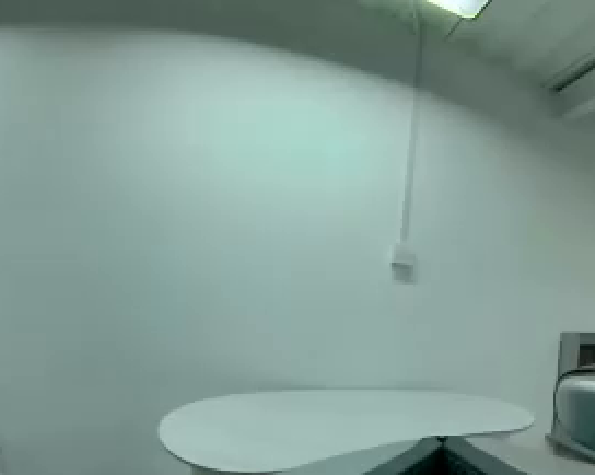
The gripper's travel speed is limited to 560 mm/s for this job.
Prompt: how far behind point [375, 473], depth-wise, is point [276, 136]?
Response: by 1.36 meters

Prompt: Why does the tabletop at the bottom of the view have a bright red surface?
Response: The tabletop is white, not red.

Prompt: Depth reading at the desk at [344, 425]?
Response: The camera is 0.88 meters from the desk at [344, 425].

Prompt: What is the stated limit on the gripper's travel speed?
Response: The gripper's travel speed is limited to 560 mm/s.

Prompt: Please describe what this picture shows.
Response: The picture shows an indoor space with a plain pale wall, a curved white surface at the bottom, a light overhead and a partly visible grey object at the right edge.

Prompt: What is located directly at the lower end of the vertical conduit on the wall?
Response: A small white box is at the lower end of the conduit.

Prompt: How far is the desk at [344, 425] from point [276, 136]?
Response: It's about 1.14 meters.

